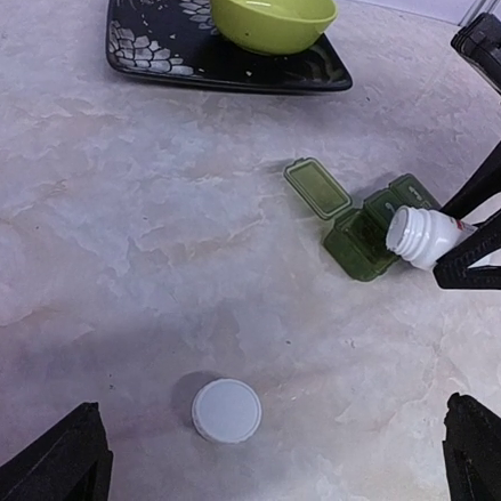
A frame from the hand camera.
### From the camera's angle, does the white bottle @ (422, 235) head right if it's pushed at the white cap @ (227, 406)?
no

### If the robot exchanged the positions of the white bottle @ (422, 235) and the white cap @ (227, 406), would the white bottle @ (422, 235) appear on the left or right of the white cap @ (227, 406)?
left

